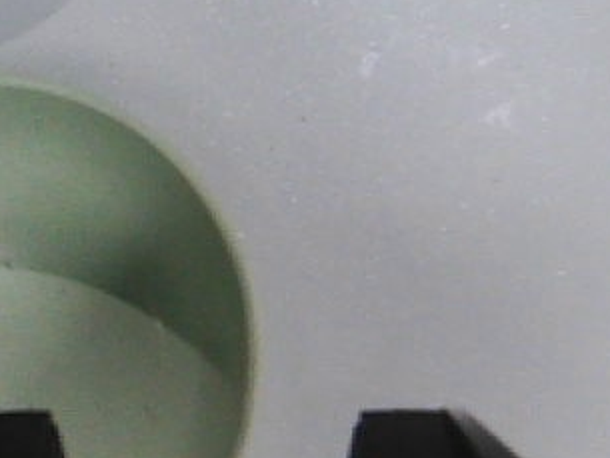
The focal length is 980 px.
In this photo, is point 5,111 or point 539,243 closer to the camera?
point 5,111

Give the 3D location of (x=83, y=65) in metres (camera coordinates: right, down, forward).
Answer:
(-0.064, -0.048, 0.281)

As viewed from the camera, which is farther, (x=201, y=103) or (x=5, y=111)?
(x=201, y=103)

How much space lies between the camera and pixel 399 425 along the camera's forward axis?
0.108 metres

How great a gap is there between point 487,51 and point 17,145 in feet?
0.429

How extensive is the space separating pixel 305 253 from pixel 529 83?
7.6 centimetres

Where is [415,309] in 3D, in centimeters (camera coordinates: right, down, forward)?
(2.8, 2.1, 26.4)

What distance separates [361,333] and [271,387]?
2.8 centimetres

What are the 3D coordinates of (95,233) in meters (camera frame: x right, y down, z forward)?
(-0.054, 0.001, 0.249)

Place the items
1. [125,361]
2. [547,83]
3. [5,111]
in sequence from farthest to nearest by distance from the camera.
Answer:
[547,83] > [125,361] > [5,111]

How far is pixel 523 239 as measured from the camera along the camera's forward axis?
268mm

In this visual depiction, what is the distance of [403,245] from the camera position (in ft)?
0.879

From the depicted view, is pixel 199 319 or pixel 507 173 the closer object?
pixel 199 319

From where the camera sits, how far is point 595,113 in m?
0.275

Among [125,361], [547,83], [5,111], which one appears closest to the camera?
[5,111]

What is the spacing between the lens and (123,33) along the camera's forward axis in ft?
0.927

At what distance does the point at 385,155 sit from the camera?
10.76 inches

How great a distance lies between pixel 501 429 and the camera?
25.8 cm

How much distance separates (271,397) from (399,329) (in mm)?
38

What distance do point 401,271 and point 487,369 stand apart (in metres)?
0.033

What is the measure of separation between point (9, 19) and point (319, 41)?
9.2 cm

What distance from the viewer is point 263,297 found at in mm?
265

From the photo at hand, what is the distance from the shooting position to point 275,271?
0.873 feet
